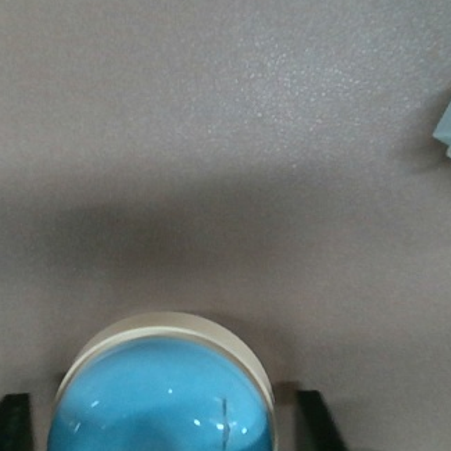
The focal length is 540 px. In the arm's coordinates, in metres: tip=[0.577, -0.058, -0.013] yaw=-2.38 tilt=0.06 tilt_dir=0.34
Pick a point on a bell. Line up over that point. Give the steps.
Bell: pixel (161, 422)
Spot straight below the gripper: (162, 409)
Gap right in the picture ≈ 0.005 m
Gap up in the picture ≈ 0.016 m (measured in the arm's xy plane; from this camera angle, the point appears below the landing spot)
Picture right, in the arm's axes = (cos(yaw), sin(yaw)) = (cos(-2.38), sin(-2.38)) = (-0.724, -0.690)
Picture up, in the arm's axes = (-sin(yaw), cos(yaw)) = (0.690, -0.724)
Move = gap right × picture right + gap up × picture up = 0.005 × (-0.724, -0.690) + 0.016 × (0.690, -0.724) = (0.007, -0.015) m
Goal = tip + move = (0.577, -0.058) + (0.007, -0.015) = (0.584, -0.073) m
Distance to move = √(0.007² + (-0.015)²) = 0.017 m
Lined up already (within 0.02 m)? 0.017 < 0.02, so yes
